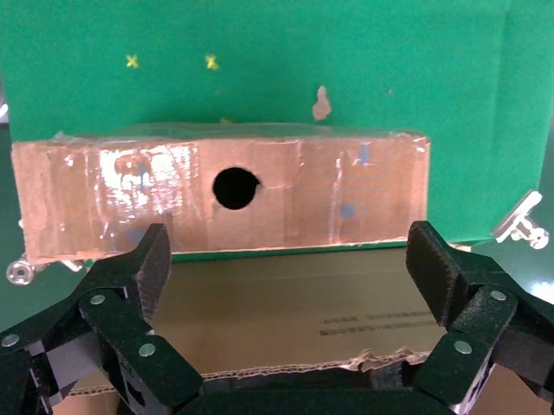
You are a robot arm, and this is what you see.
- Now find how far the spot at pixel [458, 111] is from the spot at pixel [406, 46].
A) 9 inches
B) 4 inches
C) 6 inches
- B) 4 inches
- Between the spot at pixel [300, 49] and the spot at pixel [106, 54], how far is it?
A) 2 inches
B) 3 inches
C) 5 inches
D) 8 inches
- D) 8 inches
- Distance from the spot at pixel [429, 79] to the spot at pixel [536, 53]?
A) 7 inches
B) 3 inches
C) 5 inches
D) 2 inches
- C) 5 inches
